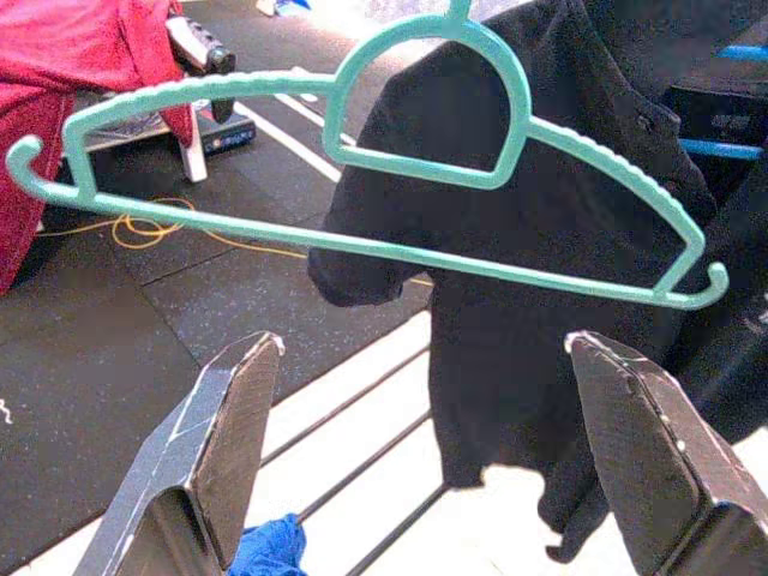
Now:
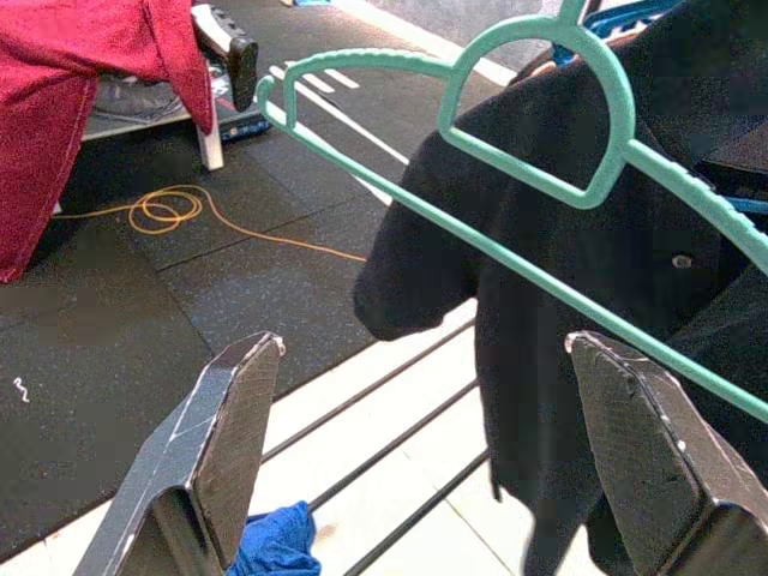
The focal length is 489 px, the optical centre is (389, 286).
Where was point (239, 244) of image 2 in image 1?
[224, 255]
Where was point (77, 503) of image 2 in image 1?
[63, 524]
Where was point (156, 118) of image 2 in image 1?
[137, 132]
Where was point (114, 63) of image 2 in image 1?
[90, 78]
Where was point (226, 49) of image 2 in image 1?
[202, 61]
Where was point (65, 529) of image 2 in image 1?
[51, 551]
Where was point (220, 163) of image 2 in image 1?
[203, 175]
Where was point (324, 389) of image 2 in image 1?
[312, 398]
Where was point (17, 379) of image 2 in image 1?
[0, 401]
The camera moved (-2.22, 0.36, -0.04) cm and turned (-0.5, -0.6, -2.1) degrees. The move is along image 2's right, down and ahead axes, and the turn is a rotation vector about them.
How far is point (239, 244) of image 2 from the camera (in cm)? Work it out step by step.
In image 1: (224, 255)
Lens distortion: small
Corrected for the turn = (224, 255) rotated by (0.5, 0.6, 2.1) degrees = (231, 245)
Disparity in x = 231 - 239 = -8 px, too small to triangulate
Estimated depth: about 125.3 cm
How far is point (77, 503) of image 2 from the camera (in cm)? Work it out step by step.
In image 1: (63, 524)
Lens distortion: small
Corrected for the turn = (63, 524) rotated by (0.5, 0.6, 2.1) degrees = (63, 505)
Disparity in x = 63 - 77 = -14 px
Pixels from centre = 63 - 389 = -326 px
Depth = (focal length * move right - pixels from centre * move ahead) / disparity = (489 * (-2.22) - (-326) * (-0.04)) / (-14) = (-1085.58 - 13.04) / (-14) = -1098.62 / (-14) = 78.5 cm
